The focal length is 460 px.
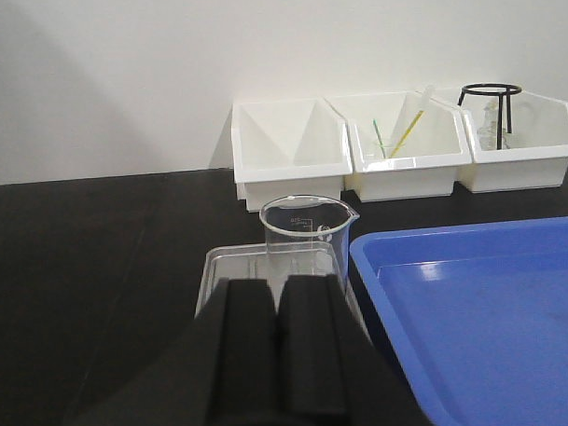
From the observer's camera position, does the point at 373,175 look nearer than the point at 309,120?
Yes

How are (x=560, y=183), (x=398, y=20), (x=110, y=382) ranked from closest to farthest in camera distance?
(x=110, y=382) → (x=560, y=183) → (x=398, y=20)

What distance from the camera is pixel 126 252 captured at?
1.791 feet

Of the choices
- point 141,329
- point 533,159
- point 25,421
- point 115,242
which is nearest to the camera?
point 25,421

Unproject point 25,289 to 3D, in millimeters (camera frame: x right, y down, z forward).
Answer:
(-269, 79, 482)

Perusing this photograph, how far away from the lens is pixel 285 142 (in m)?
0.81

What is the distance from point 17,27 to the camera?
0.70 m

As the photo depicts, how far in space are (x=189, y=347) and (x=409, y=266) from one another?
42.9cm

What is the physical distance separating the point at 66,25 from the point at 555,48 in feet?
2.68

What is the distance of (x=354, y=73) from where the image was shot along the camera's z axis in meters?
0.78

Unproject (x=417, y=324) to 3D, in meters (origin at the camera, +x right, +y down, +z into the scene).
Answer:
(0.113, 0.095, 0.398)

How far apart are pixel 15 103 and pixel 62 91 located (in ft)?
0.26

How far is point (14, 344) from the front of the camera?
0.40 metres

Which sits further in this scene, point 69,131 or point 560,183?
point 69,131

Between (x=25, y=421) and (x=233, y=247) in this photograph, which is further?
(x=233, y=247)

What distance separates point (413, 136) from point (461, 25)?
0.683 ft

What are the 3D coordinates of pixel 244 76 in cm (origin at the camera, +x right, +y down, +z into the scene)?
(-6.6, -22.9, 76.7)

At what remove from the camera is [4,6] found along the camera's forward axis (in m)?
0.69

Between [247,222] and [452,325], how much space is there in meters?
0.29

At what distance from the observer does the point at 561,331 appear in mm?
383

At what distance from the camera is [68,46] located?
722mm

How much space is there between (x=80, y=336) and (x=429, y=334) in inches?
11.71

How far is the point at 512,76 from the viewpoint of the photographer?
0.82 meters
